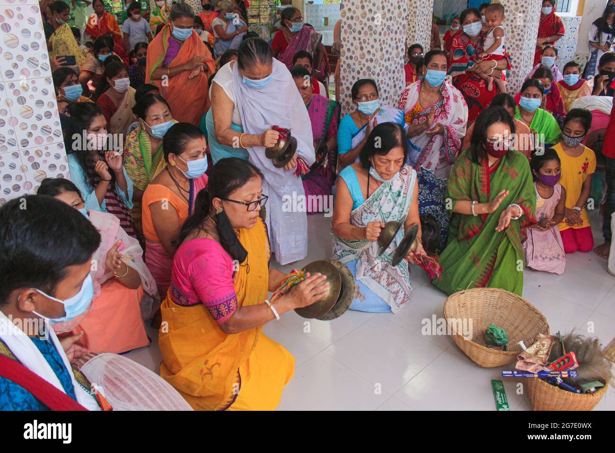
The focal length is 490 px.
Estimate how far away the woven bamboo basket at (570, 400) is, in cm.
231.1
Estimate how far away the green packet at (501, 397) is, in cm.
258.6
